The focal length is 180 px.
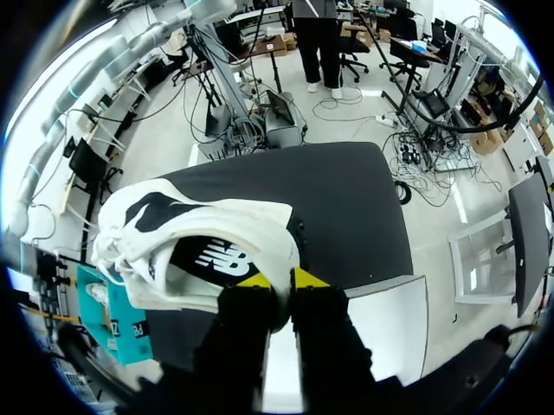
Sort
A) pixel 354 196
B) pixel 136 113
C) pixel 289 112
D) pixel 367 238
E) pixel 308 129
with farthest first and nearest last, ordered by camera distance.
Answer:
1. pixel 136 113
2. pixel 308 129
3. pixel 289 112
4. pixel 354 196
5. pixel 367 238

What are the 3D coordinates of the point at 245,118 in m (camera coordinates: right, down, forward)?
(-0.256, -0.613, 1.192)

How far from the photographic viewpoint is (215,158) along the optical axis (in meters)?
1.323

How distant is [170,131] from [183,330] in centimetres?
241.7

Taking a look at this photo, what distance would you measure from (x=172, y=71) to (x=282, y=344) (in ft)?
17.478

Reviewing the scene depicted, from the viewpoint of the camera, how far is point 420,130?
116.4 cm

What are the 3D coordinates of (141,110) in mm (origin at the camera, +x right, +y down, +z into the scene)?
(-2974, -1988, 2643)

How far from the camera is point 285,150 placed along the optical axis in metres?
0.524

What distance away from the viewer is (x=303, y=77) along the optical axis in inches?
72.79

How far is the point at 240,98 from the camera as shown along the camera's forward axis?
3.441 feet

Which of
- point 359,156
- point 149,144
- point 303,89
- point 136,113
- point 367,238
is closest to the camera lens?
point 367,238

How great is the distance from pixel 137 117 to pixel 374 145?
418.3cm

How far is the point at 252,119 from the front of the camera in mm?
1211

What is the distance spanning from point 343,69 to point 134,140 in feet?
11.071

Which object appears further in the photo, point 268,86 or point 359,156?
point 268,86

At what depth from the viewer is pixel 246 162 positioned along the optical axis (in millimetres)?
533

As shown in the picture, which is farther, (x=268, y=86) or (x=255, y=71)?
(x=255, y=71)

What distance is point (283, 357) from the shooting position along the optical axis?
1.040ft

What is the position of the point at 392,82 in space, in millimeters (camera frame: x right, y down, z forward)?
(1431, -1555, 1628)

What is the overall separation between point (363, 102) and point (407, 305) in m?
1.859

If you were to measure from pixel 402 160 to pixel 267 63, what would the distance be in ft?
7.566

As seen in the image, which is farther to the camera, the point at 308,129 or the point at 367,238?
the point at 308,129

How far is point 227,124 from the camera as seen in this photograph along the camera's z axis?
4.210 feet
